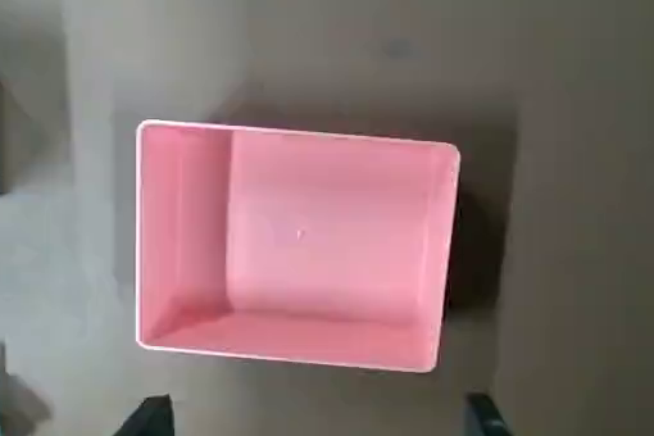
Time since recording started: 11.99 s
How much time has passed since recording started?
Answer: 11.99 s have passed since recording started.
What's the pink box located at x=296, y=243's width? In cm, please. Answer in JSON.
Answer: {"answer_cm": 32.2}
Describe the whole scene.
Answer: An empty pink plastic bin with a pale rim sits on a plain grayish surface, seen from above. Two dark gripper tips poke in at the bottom edge, and there are dark shapes at the left edge. The bin casts a shadow to its upper and right sides.
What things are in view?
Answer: A pink plastic bin, two dark gripper tips and some dark shapes at the left edge can be seen on a grayish surface.
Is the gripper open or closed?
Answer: It is open.
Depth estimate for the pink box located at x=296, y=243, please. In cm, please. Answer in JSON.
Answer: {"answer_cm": 60.4}
